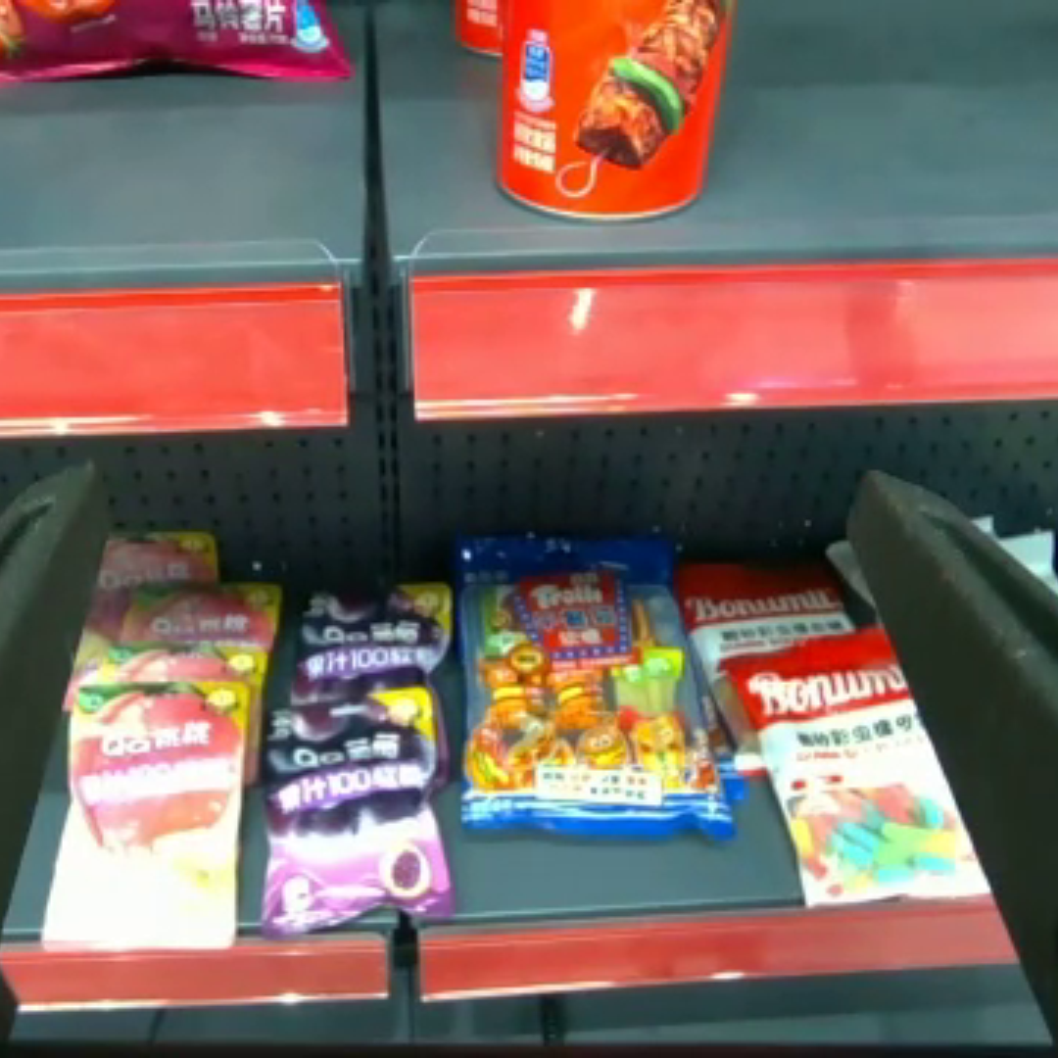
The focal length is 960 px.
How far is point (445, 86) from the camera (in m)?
0.395
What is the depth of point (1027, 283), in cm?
26.9
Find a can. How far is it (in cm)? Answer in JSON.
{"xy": [612, 60], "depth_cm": 26.3}
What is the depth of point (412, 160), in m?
0.332
